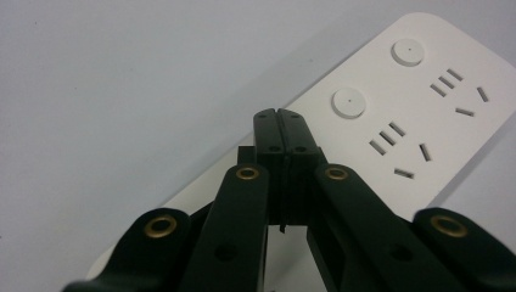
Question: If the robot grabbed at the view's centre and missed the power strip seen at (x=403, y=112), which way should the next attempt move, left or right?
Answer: right

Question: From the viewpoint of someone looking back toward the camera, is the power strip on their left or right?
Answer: left

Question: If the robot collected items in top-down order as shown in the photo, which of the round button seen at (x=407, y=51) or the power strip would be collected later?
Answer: the power strip

